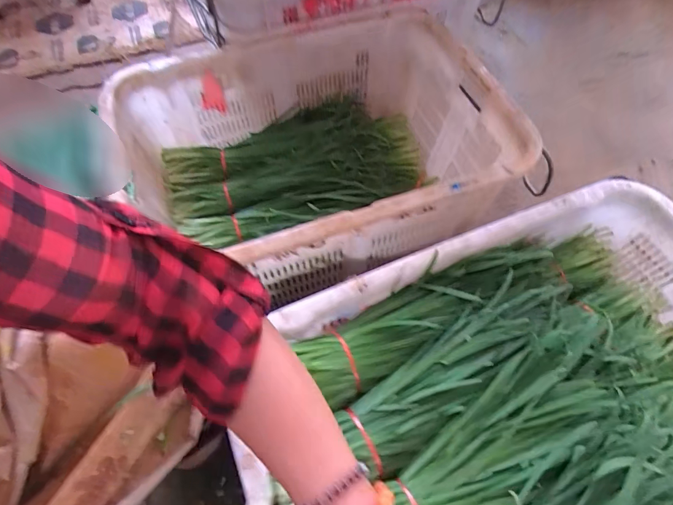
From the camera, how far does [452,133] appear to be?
824 millimetres

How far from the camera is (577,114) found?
0.978m

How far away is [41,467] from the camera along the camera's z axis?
366 mm

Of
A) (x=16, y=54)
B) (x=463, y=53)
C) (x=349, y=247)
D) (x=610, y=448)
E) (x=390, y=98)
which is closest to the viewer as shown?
(x=610, y=448)

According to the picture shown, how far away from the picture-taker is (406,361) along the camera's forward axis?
0.475 m

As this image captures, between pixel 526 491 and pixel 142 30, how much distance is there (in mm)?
1970

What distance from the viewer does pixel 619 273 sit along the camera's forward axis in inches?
24.48

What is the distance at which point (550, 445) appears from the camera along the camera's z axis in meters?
0.404

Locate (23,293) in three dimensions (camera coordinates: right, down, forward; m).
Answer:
(-0.145, 0.019, 0.176)

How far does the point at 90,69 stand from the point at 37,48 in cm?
31.7

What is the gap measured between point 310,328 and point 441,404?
7.27 inches

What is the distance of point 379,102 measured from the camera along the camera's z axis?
3.085ft

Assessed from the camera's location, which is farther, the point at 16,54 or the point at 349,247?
the point at 16,54

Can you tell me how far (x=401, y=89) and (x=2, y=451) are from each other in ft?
3.059

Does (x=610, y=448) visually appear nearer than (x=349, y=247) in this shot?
Yes

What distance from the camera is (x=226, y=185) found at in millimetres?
821

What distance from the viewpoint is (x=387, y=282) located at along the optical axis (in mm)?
492

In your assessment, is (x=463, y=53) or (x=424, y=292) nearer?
(x=424, y=292)

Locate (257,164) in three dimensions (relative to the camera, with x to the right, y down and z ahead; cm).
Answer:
(-17.7, -19.6, 84.9)

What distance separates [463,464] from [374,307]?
0.209m

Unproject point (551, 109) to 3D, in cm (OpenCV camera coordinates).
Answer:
(56.3, -37.3, 98.4)

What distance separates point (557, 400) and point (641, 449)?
0.084 metres

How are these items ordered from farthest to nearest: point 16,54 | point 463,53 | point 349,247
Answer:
point 16,54
point 463,53
point 349,247
